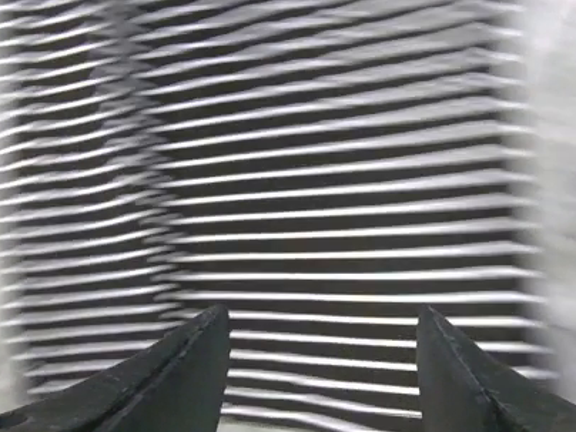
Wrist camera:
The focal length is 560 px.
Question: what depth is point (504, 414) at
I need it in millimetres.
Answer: 75 millimetres.

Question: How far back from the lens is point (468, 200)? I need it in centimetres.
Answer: 23.1 centimetres.

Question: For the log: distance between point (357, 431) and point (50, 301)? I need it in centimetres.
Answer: 20.5 centimetres.

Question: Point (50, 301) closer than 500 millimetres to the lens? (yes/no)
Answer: Yes.

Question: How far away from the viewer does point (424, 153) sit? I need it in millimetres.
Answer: 240 millimetres.

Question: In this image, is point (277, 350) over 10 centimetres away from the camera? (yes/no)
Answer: Yes.

